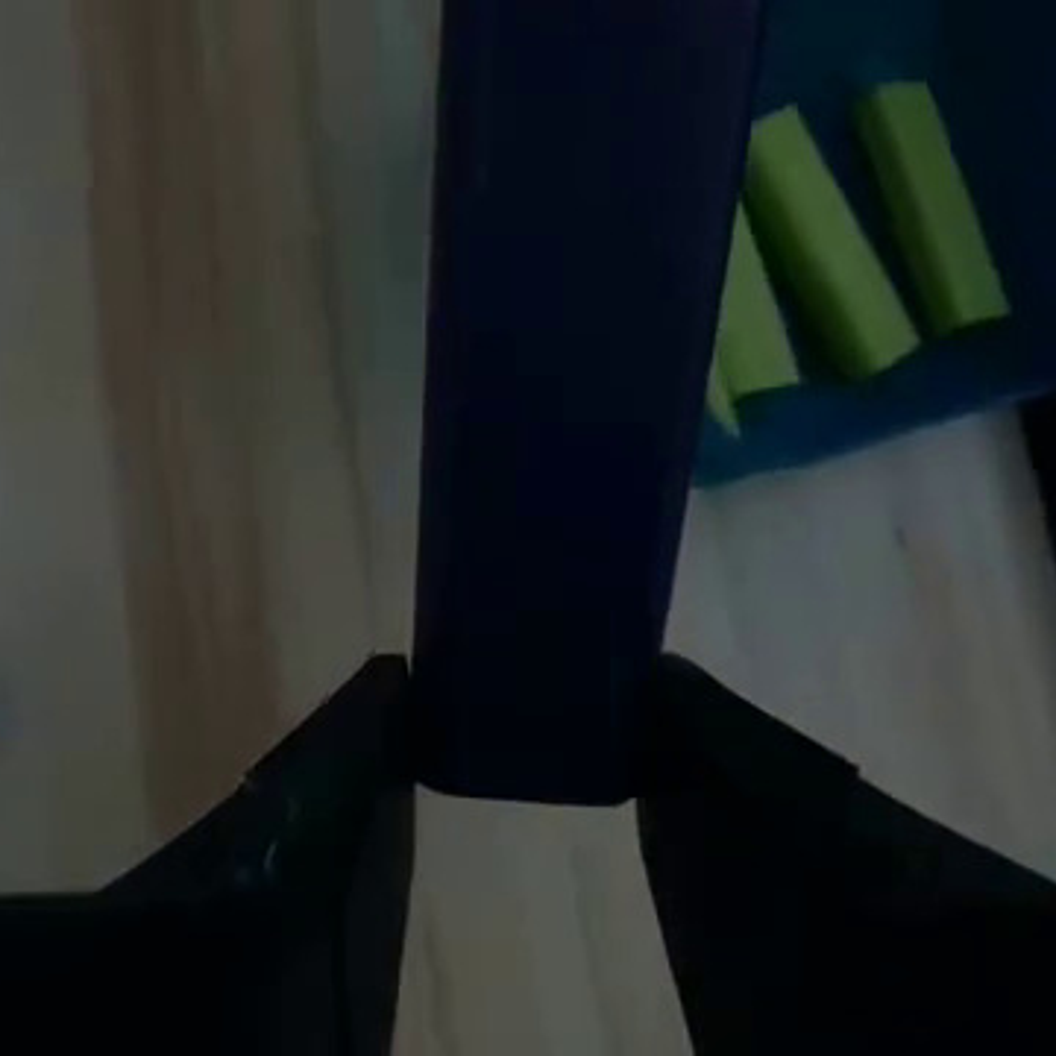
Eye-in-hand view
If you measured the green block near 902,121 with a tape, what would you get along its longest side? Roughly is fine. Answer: Roughly 7 centimeters.
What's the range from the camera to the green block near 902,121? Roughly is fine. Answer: Roughly 28 centimeters.
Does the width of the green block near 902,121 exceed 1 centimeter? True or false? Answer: True.
